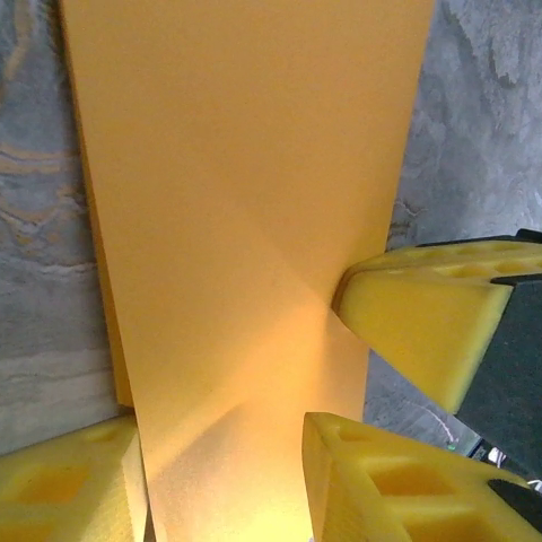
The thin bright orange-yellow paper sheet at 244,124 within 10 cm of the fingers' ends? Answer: Yes
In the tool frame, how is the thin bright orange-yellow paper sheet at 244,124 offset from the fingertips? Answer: 0.3 cm to the right, 6.0 cm up, 2.1 cm forward
